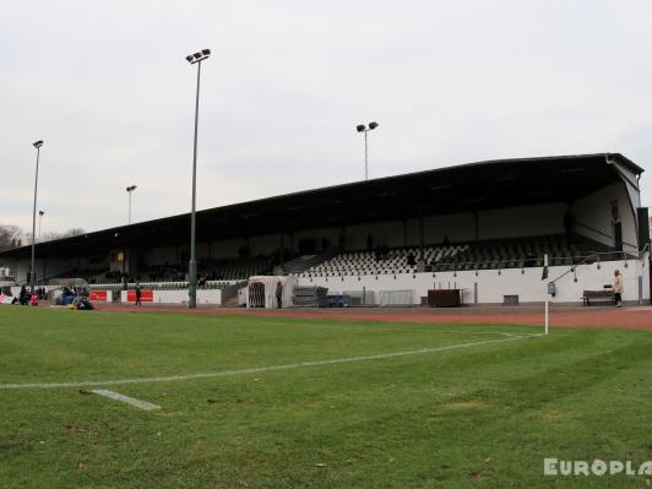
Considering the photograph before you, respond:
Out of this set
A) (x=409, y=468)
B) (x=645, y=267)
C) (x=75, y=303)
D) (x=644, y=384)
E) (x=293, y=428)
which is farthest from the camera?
(x=75, y=303)

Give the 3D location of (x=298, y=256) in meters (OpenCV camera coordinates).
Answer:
(-2.78, 1.24, 60.94)

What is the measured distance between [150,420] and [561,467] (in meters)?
3.69

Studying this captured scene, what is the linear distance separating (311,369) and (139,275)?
7350 centimetres

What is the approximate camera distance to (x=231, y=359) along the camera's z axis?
11089 mm

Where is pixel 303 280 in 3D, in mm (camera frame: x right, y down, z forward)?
(-1883, 2948, 50199)

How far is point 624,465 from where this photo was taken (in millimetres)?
4688

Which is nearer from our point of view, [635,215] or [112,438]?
[112,438]

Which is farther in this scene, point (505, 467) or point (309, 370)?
point (309, 370)

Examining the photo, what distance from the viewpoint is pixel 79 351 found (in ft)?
38.6

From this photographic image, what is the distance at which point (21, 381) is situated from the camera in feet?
25.4

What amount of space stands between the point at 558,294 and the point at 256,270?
33255 mm

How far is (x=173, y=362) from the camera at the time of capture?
1051cm

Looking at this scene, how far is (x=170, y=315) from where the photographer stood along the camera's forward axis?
1206 inches

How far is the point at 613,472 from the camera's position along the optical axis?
456 centimetres

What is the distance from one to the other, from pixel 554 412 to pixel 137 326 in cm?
1654

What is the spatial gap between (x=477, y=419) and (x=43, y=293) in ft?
244

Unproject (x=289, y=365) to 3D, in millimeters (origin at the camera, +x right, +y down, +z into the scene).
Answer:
(-607, 2034, 10157)

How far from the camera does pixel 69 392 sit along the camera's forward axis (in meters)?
7.01

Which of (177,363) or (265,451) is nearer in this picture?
(265,451)

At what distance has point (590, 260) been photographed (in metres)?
35.0

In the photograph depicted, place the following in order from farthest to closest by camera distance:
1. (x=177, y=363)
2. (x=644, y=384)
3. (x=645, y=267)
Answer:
1. (x=645, y=267)
2. (x=177, y=363)
3. (x=644, y=384)

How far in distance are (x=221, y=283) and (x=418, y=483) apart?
49.9 m
